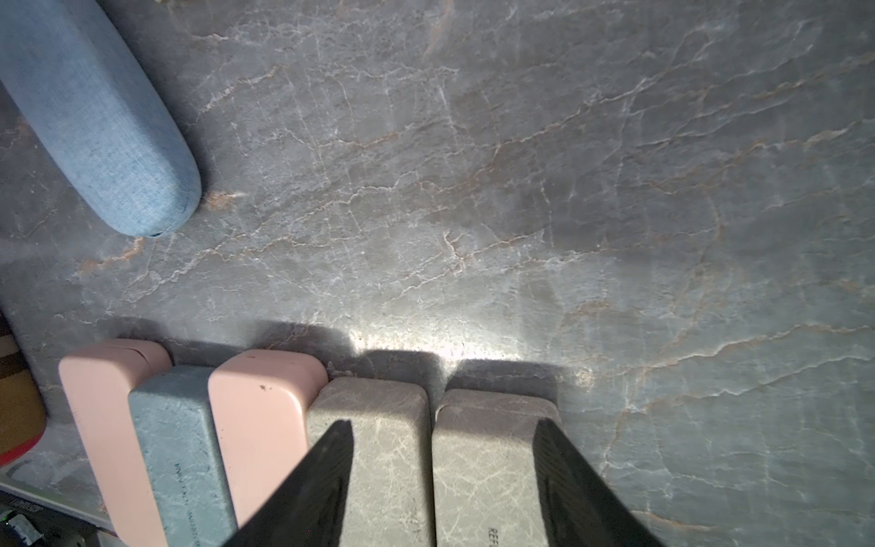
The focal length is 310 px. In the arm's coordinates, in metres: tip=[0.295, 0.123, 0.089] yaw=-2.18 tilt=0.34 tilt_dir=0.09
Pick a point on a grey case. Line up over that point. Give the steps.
Grey case: at (390, 509)
Going straight down, the gripper lands at: (472, 334)
Error right in the picture ≈ -0.038 m
Error up in the picture ≈ -0.087 m
Picture right, in the arm's axes = (cos(yaw), sin(yaw)) = (cos(-2.18), sin(-2.18)) = (-0.572, -0.820)
Picture up, in the arm's axes = (-sin(yaw), cos(yaw)) = (0.820, -0.572)
Move = error right × picture right + error up × picture up = -0.038 × (-0.572, -0.820) + (-0.087) × (0.820, -0.572) = (-0.050, 0.081) m
Target = tip + move = (0.295, 0.123) + (-0.050, 0.081) = (0.245, 0.204) m
Distance to move = √((-0.050)² + 0.081²) = 0.095 m
Lined up before the move (within 0.02 m)? 0.095 ≥ 0.02, so no
